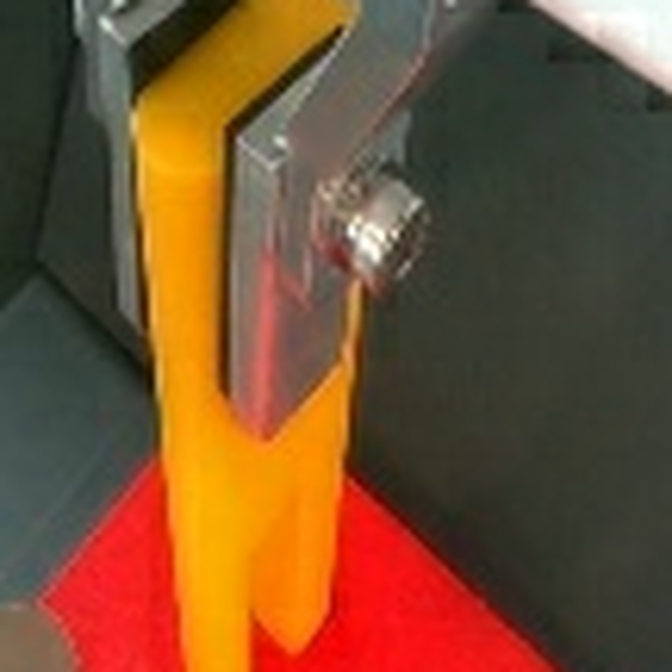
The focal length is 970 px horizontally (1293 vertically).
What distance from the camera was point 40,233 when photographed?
329 millimetres

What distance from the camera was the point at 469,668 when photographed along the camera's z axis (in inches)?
9.10

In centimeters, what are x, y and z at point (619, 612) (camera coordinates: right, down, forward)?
(7.1, 5.3, 25.5)

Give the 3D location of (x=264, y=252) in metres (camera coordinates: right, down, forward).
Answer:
(-0.009, -0.008, 0.125)

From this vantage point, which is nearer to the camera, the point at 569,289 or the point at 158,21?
the point at 158,21

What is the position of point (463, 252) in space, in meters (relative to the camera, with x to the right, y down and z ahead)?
(0.032, -0.016, 0.267)

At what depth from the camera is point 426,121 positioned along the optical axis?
0.267 m

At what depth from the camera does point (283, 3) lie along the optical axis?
14.0 centimetres

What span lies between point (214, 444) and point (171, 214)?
42 millimetres

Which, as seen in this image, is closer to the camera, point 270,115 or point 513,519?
point 270,115

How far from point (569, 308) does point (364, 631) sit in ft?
0.263

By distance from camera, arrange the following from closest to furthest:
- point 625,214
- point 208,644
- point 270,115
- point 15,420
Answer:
point 270,115 → point 208,644 → point 625,214 → point 15,420

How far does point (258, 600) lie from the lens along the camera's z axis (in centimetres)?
22.1

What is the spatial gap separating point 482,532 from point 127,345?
0.405 ft

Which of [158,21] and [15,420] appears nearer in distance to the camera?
[158,21]

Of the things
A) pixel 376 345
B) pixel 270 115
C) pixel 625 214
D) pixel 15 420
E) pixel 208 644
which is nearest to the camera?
pixel 270 115

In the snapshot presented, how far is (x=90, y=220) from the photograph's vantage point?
1.036ft

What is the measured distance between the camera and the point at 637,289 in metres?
0.250

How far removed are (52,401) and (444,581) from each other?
140 millimetres

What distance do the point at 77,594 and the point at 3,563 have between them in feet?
0.212

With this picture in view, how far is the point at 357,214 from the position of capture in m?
0.122

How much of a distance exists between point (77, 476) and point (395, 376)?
0.102 metres

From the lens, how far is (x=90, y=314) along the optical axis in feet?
1.057
